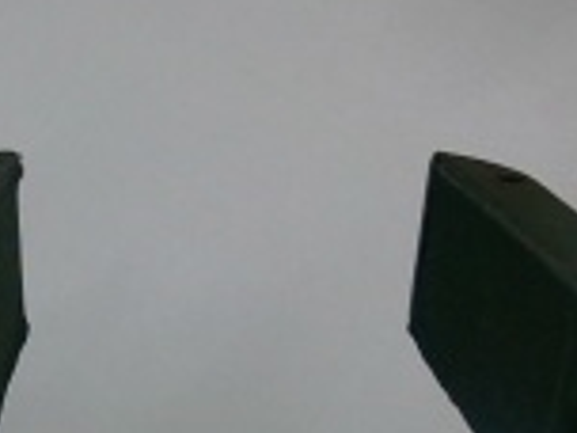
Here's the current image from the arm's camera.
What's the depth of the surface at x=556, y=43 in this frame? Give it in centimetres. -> The surface at x=556, y=43 sits about 32.1 cm away.
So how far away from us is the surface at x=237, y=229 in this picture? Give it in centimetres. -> Roughly 23.0 cm from the viewpoint.
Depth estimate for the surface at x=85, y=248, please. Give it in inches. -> About 8.5 in from the camera.
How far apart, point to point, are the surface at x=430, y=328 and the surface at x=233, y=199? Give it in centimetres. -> Around 13.4 cm, point to point.
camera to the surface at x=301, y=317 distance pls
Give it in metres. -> About 0.212 m.
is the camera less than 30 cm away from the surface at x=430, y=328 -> Yep.
